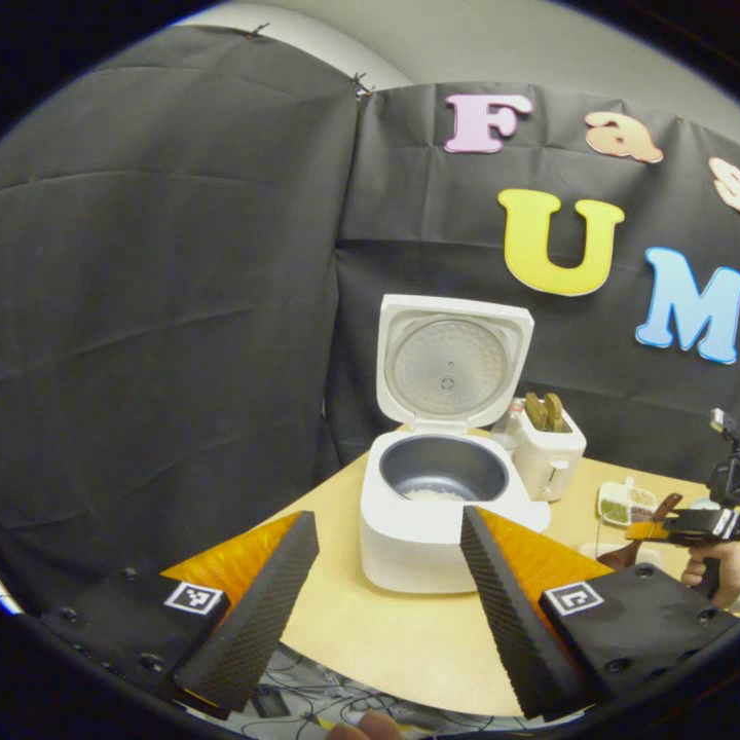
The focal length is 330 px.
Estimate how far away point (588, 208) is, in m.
0.68
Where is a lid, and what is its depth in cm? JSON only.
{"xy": [454, 342], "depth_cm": 54.0}
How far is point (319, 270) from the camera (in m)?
1.01
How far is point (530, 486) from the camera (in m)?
0.62
